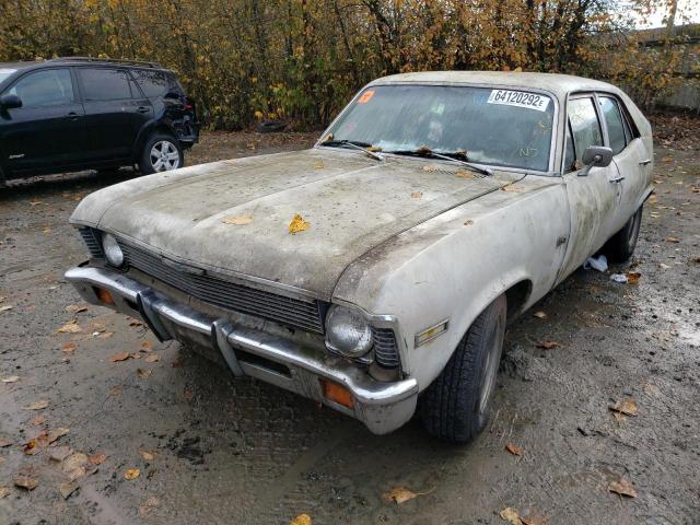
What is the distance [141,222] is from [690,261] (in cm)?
483

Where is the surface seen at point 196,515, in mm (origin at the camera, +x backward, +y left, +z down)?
(-2309, 646, 1064)

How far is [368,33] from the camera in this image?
11.8m

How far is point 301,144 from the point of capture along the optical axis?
40.5 feet

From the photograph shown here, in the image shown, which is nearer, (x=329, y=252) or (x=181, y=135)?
(x=329, y=252)

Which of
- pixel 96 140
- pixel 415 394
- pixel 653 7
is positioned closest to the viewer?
pixel 415 394

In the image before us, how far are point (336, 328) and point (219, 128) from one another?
1419 centimetres

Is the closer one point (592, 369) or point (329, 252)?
point (329, 252)

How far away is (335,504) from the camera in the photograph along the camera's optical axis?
7.73 ft

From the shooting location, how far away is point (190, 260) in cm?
240

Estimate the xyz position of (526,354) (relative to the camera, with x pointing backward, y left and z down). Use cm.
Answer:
(-355, -114, 60)

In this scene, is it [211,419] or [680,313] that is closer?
[211,419]

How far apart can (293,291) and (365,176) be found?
1239mm

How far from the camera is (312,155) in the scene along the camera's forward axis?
386 cm

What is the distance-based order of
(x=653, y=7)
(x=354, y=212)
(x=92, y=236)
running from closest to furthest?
(x=354, y=212) < (x=92, y=236) < (x=653, y=7)

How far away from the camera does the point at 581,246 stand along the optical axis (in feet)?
11.3

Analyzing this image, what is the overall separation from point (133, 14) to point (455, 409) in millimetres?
15225

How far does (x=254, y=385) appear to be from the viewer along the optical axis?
3.21 meters

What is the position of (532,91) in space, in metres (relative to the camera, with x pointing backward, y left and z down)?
(-3.51, -1.16, -1.09)

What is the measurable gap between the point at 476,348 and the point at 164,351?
7.08 feet

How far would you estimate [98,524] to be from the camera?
2.27 metres

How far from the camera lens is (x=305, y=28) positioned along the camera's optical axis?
12.4 meters

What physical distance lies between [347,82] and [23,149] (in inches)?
291
